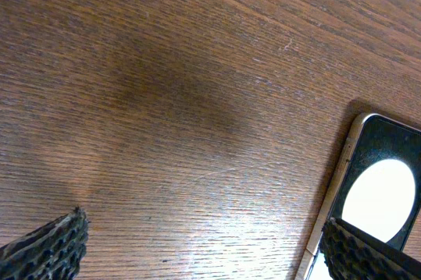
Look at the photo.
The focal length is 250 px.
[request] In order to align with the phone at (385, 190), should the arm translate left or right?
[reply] right
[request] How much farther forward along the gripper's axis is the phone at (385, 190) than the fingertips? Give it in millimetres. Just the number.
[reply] 48
